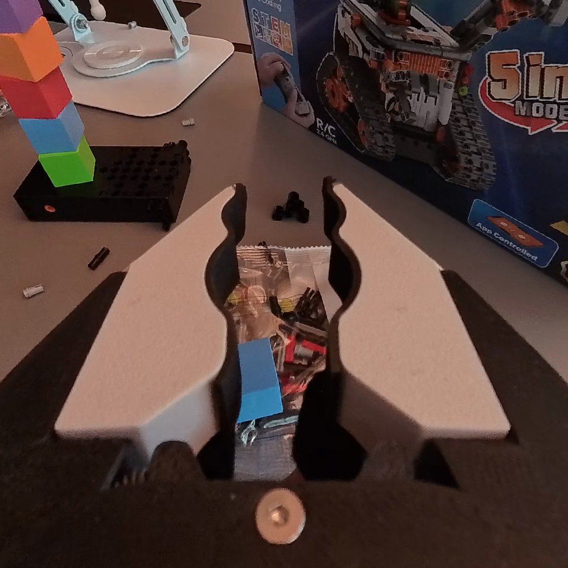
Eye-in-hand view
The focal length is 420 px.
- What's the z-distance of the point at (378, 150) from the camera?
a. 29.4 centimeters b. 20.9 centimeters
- a
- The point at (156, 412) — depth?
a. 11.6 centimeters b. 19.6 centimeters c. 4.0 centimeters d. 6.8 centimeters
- d
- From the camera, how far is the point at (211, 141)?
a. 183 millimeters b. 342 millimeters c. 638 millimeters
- b
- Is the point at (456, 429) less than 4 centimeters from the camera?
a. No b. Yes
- a
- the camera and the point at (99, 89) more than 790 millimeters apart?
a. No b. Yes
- a
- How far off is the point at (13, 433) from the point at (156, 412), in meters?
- 0.020 meters
